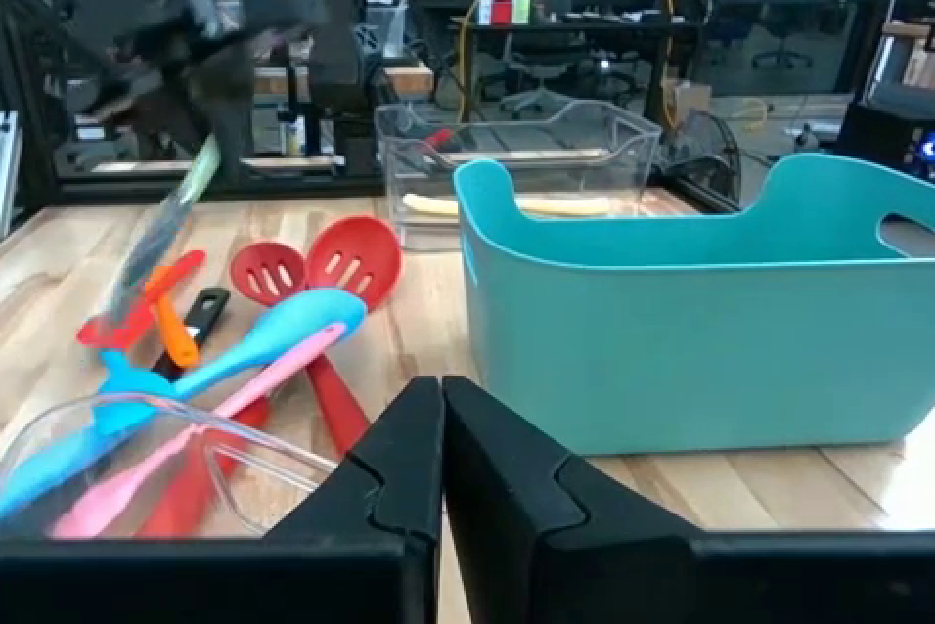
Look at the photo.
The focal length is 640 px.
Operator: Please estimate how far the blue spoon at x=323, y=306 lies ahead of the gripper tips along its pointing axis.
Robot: Around 11.2 inches
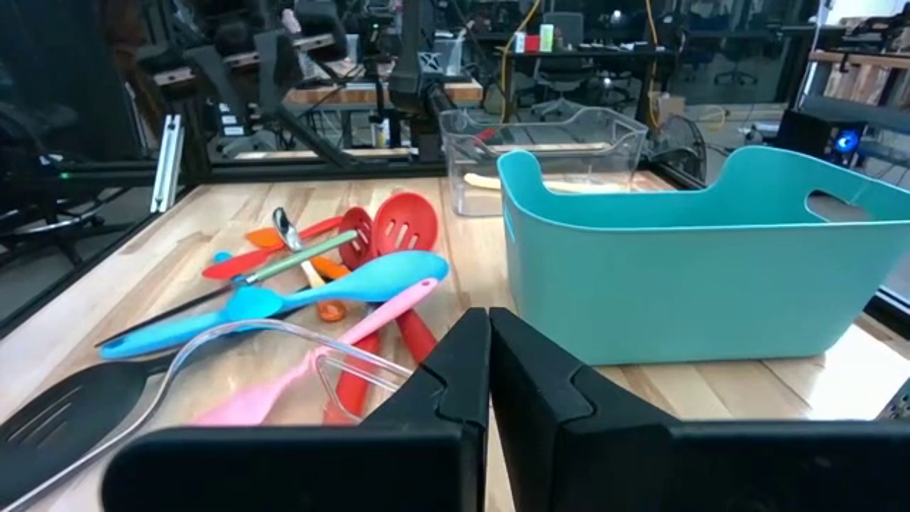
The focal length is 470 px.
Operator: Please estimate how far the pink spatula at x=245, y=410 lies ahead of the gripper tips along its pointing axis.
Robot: Around 5.6 inches
